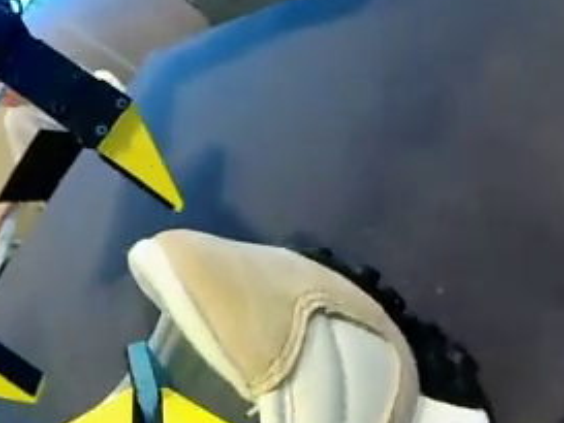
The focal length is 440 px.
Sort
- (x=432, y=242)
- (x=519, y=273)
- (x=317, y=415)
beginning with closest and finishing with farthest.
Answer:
(x=317, y=415) < (x=519, y=273) < (x=432, y=242)

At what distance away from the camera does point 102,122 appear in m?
0.131

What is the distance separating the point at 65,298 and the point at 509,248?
0.458 meters

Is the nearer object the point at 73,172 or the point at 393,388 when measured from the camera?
the point at 393,388

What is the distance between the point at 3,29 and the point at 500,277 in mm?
208

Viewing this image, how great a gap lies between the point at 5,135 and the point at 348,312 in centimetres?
218.7

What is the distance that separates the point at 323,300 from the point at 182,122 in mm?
443

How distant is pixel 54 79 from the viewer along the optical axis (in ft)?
0.419

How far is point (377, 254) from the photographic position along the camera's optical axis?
21.3 centimetres

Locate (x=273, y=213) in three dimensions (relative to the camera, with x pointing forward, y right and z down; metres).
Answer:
(0.288, -0.005, 0.001)

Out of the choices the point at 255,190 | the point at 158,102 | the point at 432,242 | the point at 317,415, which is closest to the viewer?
the point at 317,415

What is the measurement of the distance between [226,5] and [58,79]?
4.659 ft

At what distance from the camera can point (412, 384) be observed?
0.113m

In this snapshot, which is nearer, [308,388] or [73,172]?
[308,388]

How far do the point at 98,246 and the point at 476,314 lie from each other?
1.398 feet

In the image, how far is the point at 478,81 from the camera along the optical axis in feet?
0.735

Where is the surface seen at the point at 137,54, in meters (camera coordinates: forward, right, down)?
(1.881, -0.643, -0.748)

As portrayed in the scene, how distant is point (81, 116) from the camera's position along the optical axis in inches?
5.10

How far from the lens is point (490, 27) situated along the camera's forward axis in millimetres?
235

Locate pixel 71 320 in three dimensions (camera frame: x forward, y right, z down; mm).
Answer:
(406, -215, 116)

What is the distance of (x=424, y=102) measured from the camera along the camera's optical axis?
246 mm

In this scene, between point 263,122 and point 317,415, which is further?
point 263,122

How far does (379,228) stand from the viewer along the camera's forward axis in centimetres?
22.2
